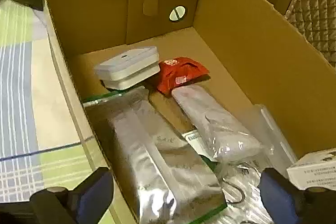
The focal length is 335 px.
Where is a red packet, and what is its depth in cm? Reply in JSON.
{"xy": [181, 74], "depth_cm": 39.8}
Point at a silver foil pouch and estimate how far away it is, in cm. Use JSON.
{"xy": [162, 160], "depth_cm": 25.9}
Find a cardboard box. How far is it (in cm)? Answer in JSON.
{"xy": [275, 40], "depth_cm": 33.6}
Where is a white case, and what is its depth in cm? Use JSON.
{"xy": [129, 69], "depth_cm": 34.4}
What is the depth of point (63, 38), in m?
0.38
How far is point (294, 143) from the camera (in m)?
0.36
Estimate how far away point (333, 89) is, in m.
0.28
